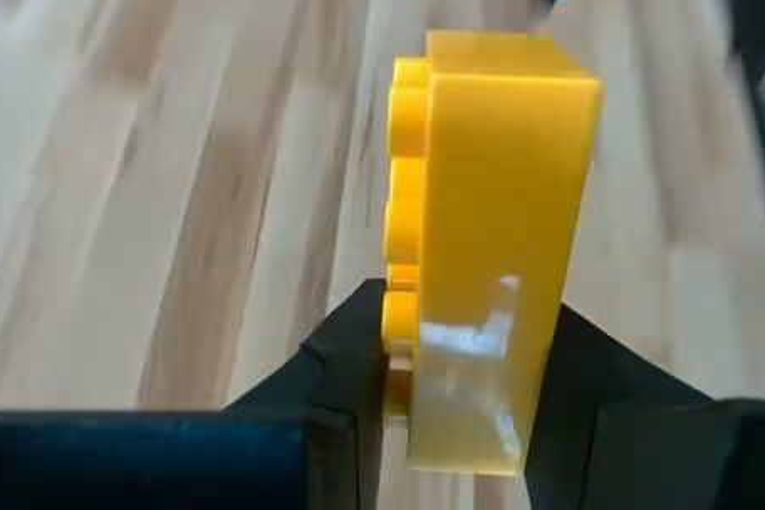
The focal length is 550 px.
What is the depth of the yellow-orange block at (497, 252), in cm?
7.8
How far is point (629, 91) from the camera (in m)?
0.427
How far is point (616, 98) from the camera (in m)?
0.422
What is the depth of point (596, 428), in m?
0.065
